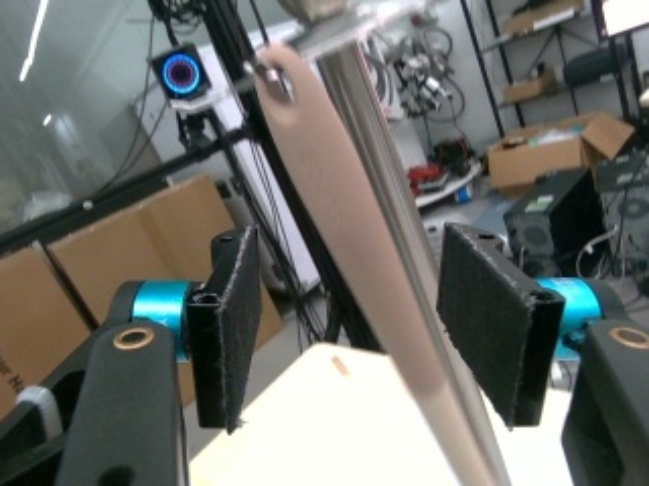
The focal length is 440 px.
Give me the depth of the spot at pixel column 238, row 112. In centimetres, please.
~140.6 centimetres

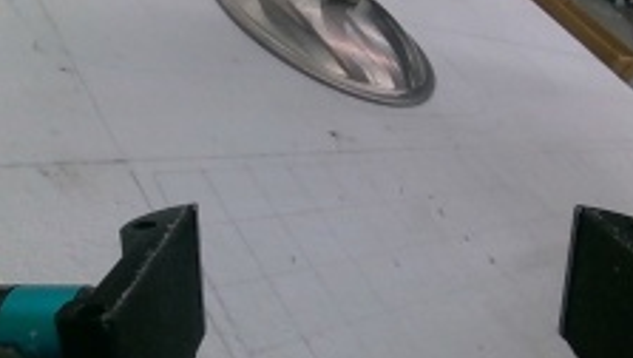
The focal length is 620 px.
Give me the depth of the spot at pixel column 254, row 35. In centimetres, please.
~31.6 centimetres

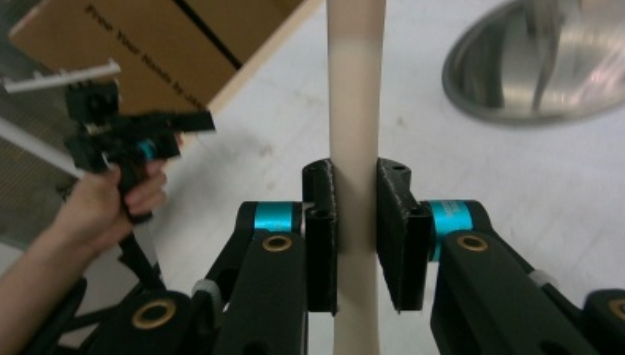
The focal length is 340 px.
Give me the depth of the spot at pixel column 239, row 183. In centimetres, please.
~37.4 centimetres

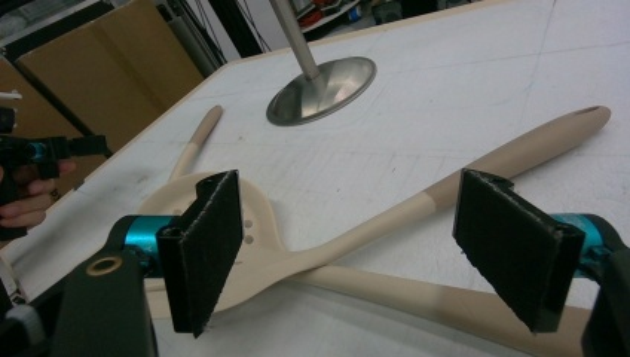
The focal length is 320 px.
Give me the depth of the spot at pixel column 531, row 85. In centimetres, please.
~24.4 centimetres

